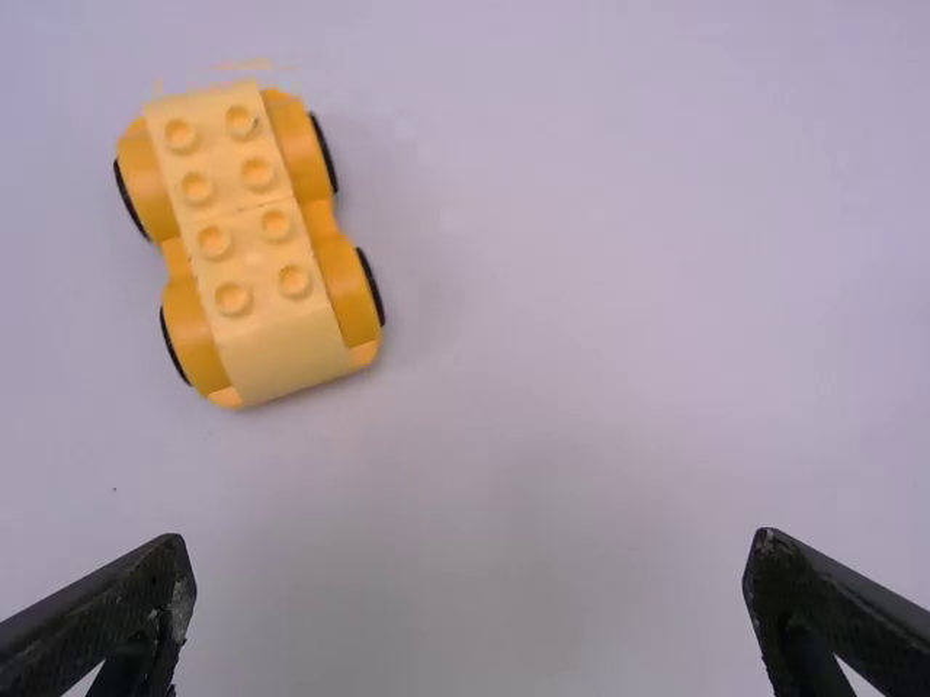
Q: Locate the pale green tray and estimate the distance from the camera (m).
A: I can't answer that: there isn't a pale green tray in the photo.
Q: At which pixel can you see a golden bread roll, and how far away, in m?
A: The camera can't see the golden bread roll from here.
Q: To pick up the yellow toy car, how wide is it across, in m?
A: 0.050 metres
